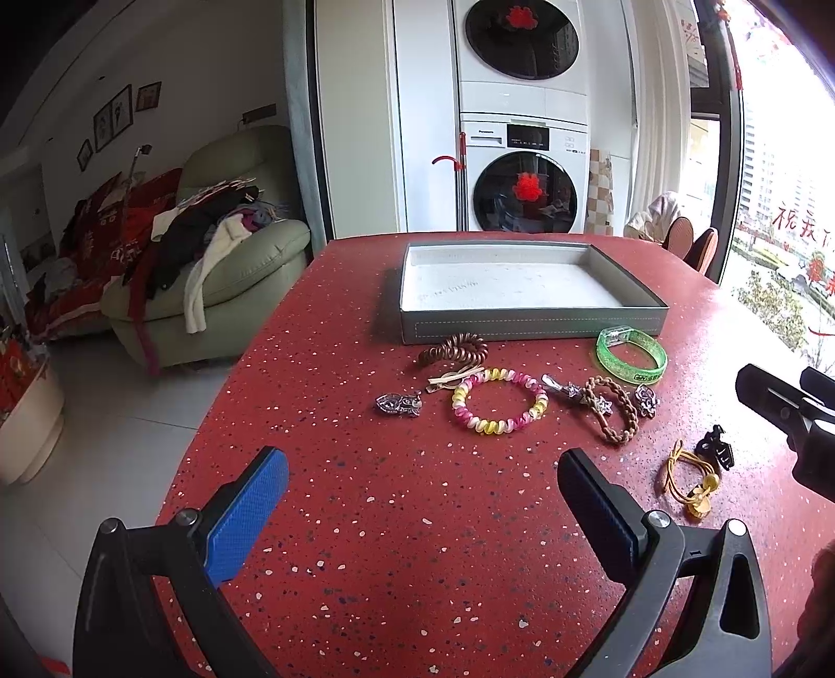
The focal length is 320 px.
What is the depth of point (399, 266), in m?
0.475
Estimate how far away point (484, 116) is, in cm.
108.0
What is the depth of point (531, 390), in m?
0.239
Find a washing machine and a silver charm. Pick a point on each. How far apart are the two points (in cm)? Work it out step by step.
Washing machine: pixel (526, 166), depth ~ 119.4 cm
Silver charm: pixel (392, 403), depth ~ 23.4 cm
Difference across the image ~ 100.6 cm
Depth difference = 119.4 - 23.4 = 96.0 cm
Distance = sqrt(difference across the image**2 + depth difference**2) = sqrt(100.6**2 + 96.0**2) = 139.1 cm
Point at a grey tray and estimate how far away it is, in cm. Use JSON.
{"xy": [488, 288], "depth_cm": 38.2}
